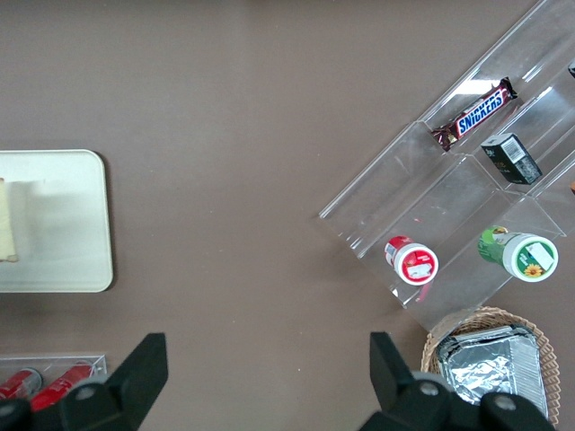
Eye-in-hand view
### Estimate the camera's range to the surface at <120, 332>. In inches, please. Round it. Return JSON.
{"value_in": 26}

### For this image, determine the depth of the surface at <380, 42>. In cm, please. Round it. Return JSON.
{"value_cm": 58}

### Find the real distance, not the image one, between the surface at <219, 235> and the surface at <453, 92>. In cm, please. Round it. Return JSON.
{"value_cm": 46}

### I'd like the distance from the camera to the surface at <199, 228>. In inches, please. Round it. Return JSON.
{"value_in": 25}

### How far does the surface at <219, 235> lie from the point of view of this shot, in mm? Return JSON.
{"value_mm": 630}

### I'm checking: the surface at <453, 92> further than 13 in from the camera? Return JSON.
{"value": true}

